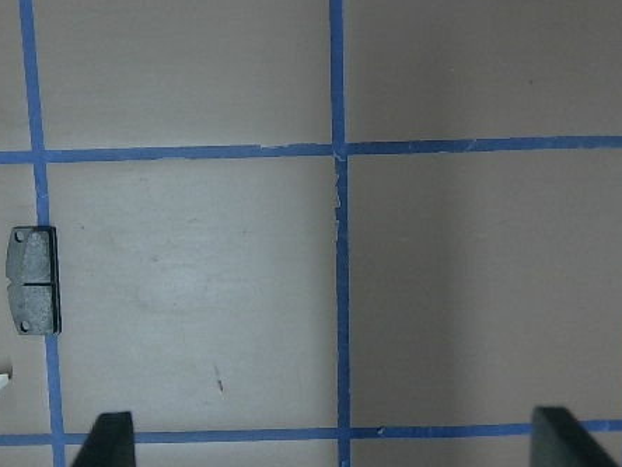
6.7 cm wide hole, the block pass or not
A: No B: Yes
B: Yes
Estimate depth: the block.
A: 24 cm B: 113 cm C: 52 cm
C: 52 cm
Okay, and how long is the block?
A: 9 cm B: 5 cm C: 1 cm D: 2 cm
A: 9 cm
